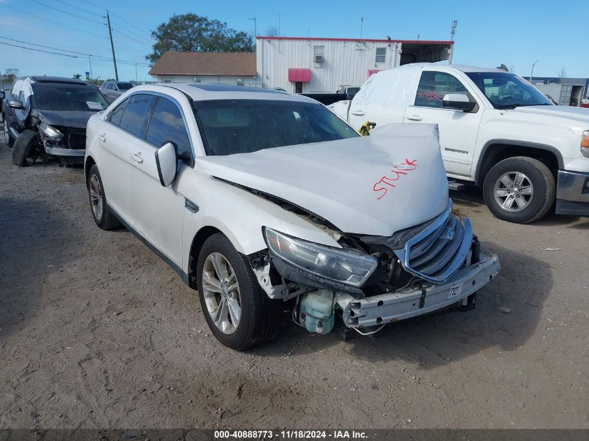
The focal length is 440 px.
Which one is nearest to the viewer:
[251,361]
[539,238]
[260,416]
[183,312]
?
[260,416]

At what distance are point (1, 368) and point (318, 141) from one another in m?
2.95

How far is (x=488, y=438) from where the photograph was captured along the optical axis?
2388 mm

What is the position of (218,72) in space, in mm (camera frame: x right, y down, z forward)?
(-7145, -14026, 41651)

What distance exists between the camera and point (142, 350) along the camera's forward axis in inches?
123

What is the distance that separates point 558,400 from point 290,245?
1.87m

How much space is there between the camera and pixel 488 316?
3.60 meters

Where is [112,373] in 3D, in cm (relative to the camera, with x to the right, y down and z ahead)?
(-119, 99, 287)

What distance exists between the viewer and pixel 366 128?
7274mm

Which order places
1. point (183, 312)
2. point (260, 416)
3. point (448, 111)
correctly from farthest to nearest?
point (448, 111), point (183, 312), point (260, 416)

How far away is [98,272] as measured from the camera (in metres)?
4.37

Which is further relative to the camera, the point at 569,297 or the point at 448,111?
the point at 448,111

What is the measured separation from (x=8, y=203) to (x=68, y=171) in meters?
2.76

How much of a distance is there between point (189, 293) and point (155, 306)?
0.33m

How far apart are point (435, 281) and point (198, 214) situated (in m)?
1.65

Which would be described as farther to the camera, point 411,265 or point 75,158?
point 75,158

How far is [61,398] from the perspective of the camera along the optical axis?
8.62ft

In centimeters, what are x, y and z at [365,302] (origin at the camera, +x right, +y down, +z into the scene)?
(40, 46, 247)

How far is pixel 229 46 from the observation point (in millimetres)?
61337

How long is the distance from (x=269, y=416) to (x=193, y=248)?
4.36 feet

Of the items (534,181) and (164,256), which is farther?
(534,181)

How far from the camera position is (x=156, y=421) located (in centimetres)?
248

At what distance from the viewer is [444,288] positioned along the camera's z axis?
9.08 ft
